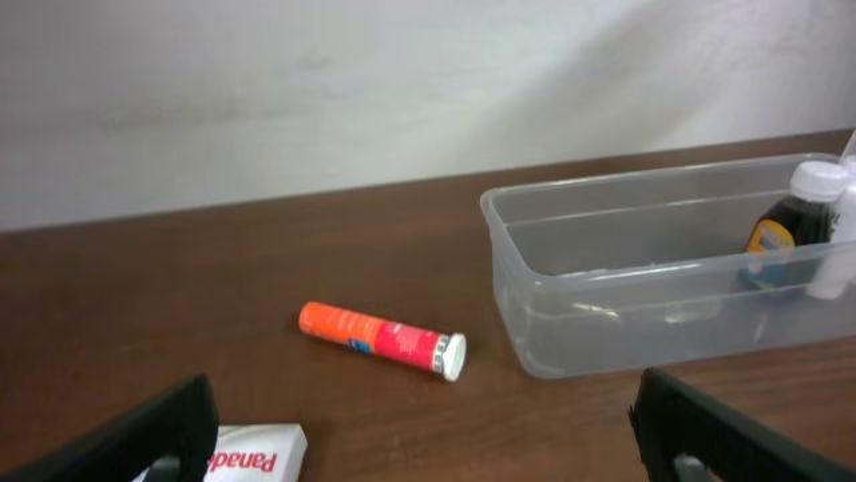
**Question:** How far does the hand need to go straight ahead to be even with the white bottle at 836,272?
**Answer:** Approx. 17.2cm.

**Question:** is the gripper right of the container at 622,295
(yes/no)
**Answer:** No.

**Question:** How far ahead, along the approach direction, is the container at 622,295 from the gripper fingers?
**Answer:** Approx. 15.4cm.

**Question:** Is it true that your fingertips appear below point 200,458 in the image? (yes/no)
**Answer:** No.

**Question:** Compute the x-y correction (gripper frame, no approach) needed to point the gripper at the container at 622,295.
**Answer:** Right by 12.0cm; down by 7.4cm.

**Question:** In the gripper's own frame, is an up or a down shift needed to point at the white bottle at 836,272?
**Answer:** Down.

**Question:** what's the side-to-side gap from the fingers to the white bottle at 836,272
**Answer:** Right by 26.6cm.

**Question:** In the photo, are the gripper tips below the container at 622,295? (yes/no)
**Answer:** Yes.

